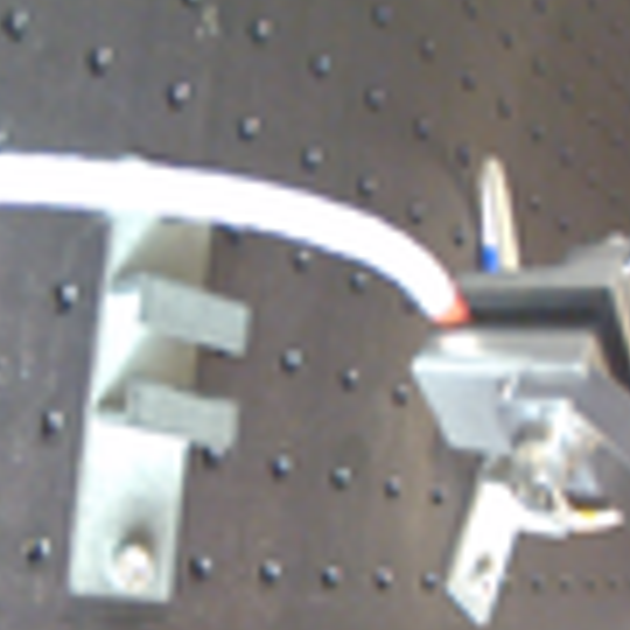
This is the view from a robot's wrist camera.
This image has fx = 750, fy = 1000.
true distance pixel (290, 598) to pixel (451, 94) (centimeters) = 16
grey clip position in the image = (150, 402)
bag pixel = not in this picture
